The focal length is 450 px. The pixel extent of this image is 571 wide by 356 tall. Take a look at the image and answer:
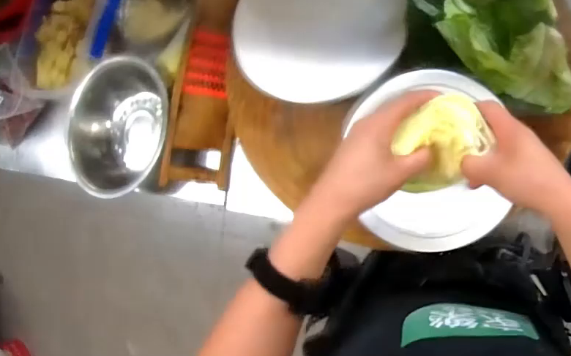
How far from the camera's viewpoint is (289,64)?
21.42 inches

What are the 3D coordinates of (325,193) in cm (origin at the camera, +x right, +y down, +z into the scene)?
(3.3, 1.3, 37.1)

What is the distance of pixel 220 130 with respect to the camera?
2.223 ft

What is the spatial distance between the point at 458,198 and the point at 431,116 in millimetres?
144

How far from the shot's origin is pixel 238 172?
73.4 centimetres

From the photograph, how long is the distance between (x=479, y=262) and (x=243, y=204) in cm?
37.0

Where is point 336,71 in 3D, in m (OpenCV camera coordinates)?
(0.055, -0.125, 0.523)

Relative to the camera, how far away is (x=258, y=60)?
1.862ft

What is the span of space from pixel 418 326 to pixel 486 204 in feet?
0.613

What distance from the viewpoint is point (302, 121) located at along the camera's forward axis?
58.2 centimetres

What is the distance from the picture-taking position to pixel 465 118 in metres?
0.386

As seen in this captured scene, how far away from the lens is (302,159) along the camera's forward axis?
56.8 centimetres

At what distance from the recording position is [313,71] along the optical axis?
1.747 ft

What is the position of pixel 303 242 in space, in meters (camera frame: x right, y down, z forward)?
(0.014, 0.051, 0.363)

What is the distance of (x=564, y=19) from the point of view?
0.490 meters
